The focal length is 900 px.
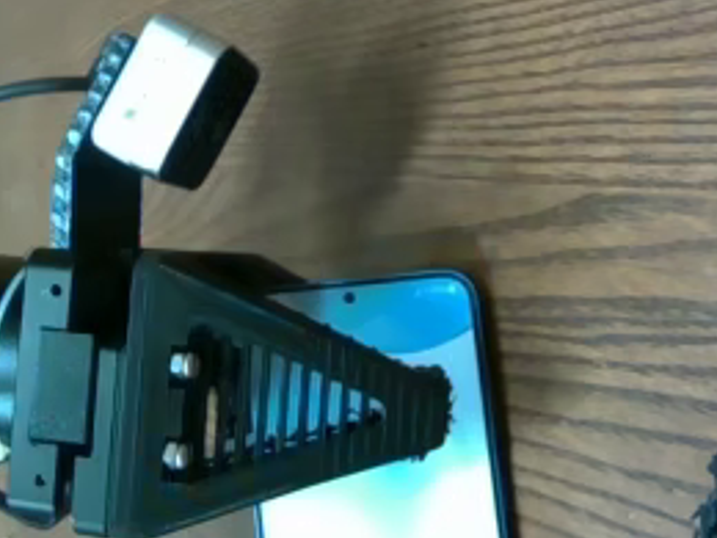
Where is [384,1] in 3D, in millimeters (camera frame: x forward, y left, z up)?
(293, -8, 89)

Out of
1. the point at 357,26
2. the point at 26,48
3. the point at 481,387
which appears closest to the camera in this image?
the point at 481,387

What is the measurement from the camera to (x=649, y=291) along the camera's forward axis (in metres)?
0.22

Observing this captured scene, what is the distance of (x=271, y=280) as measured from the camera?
0.961 ft

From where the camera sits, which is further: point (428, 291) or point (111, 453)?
point (428, 291)

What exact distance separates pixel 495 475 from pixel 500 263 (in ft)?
0.19

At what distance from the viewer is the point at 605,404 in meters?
0.23

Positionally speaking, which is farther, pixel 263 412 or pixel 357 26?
pixel 357 26

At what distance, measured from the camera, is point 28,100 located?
0.75m

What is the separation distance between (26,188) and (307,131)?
52.2cm

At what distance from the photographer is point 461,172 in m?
0.27

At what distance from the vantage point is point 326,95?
32.9 cm

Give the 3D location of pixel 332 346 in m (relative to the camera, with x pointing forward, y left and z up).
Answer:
(0.215, 0.007, -0.018)

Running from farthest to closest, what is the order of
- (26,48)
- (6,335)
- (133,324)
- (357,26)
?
(26,48) > (357,26) > (6,335) > (133,324)

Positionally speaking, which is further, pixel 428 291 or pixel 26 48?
pixel 26 48

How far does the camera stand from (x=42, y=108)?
713 millimetres

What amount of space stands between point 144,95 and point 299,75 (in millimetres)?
124

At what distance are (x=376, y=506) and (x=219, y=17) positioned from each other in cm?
22.8

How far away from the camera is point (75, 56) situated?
618 mm

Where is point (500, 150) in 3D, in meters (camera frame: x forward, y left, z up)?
(0.254, -0.039, 0.034)

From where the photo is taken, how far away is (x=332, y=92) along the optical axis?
1.073 feet

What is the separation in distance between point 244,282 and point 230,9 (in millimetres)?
160

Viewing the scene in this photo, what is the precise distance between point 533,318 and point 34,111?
59.9 centimetres
